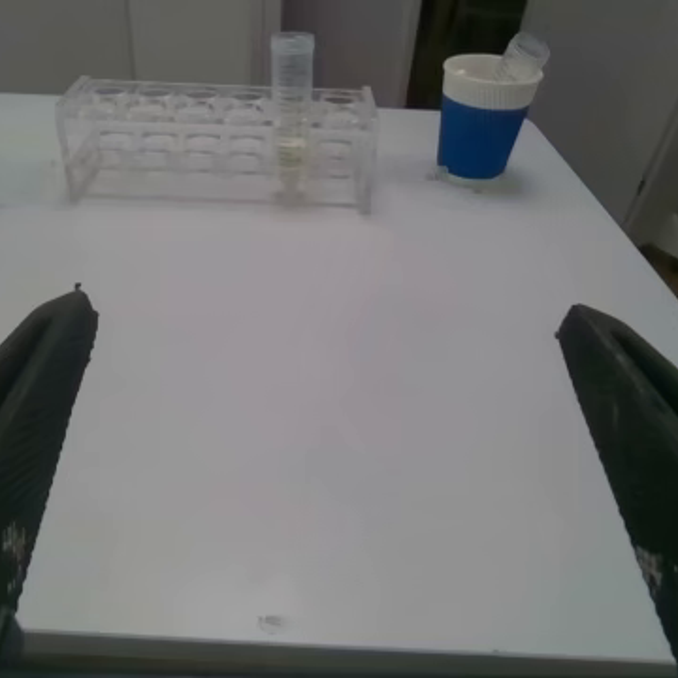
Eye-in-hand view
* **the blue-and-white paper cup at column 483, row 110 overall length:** 9.9 centimetres
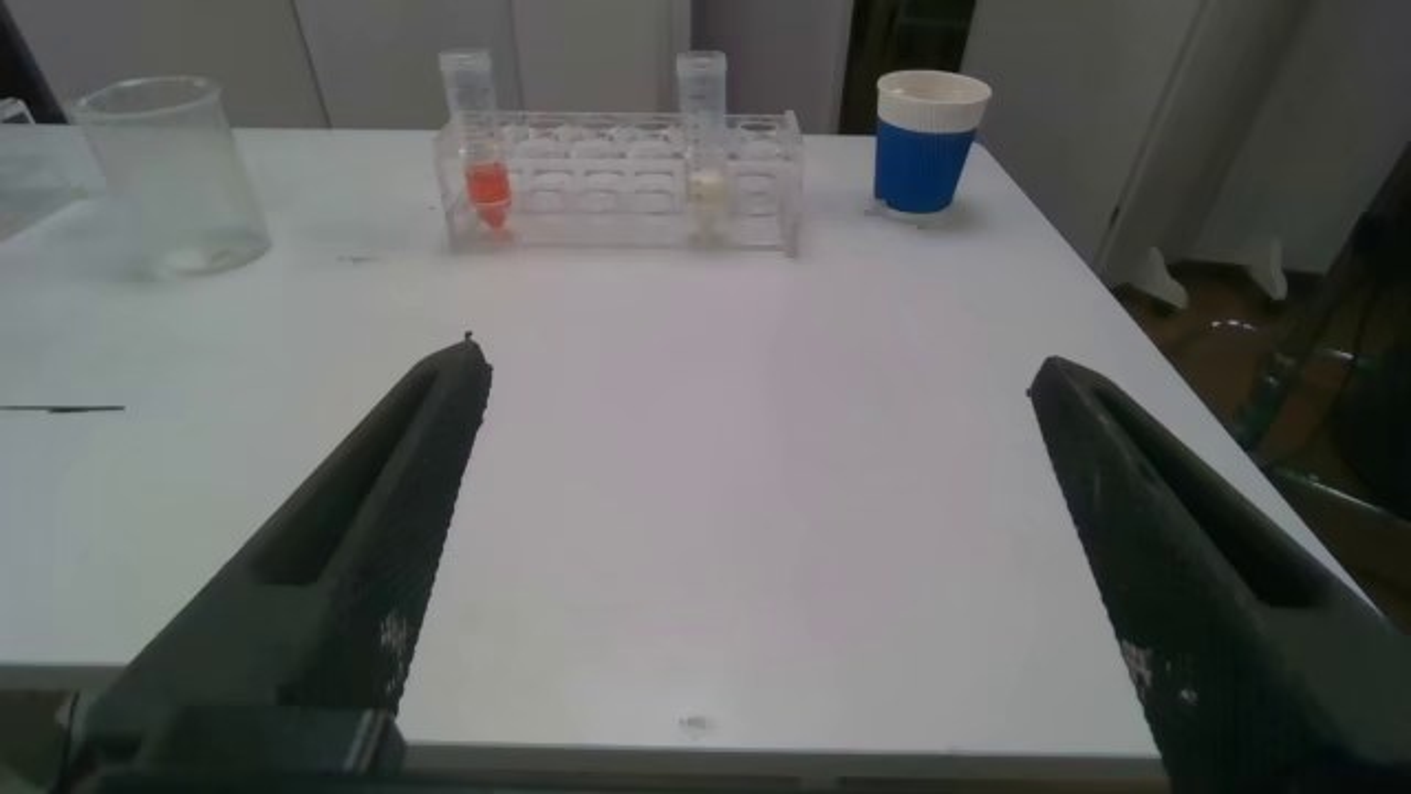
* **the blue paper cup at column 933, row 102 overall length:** 9.9 centimetres
